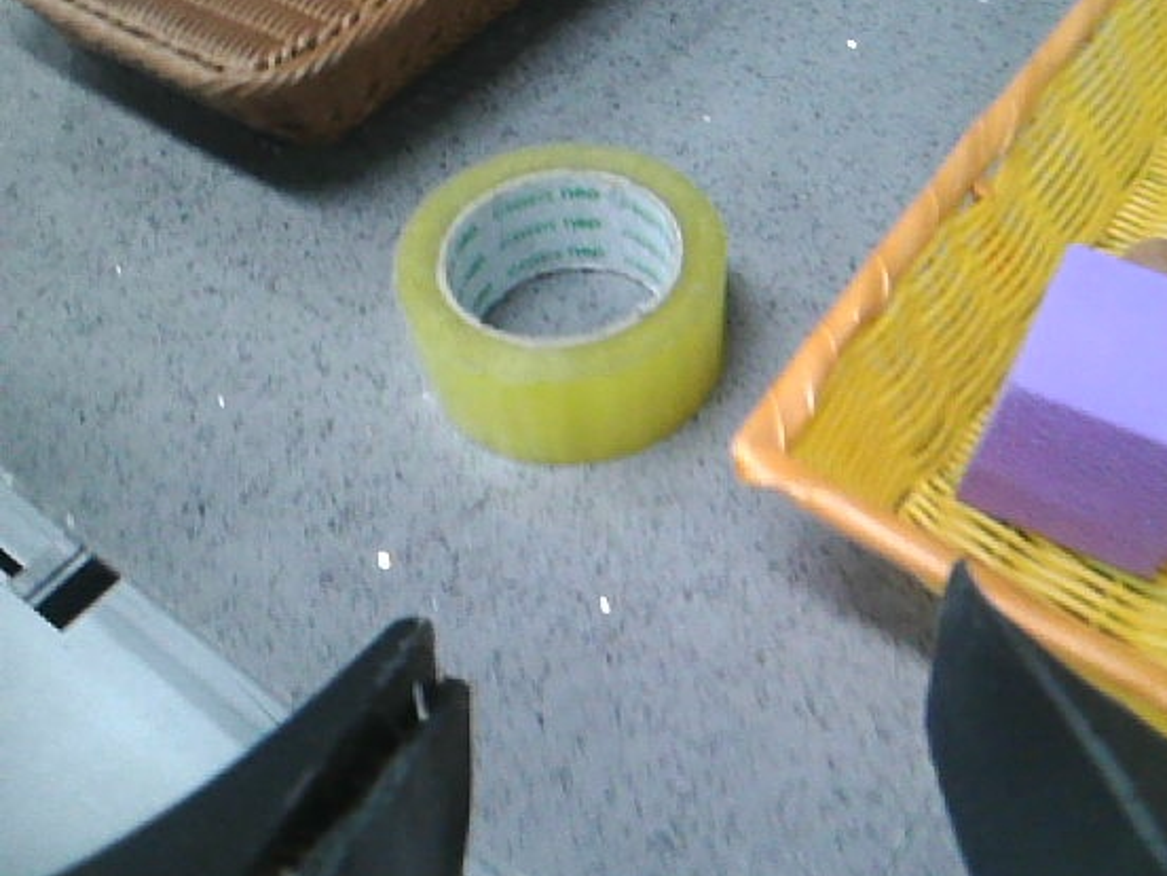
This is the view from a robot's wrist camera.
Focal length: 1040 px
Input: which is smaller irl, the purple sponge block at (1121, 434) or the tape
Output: the purple sponge block
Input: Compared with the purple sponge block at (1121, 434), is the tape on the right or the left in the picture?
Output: left
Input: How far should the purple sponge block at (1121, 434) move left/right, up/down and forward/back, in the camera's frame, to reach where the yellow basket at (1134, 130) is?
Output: right by 6.6cm, up by 11.4cm and forward by 14.2cm
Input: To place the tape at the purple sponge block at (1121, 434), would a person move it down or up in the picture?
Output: down
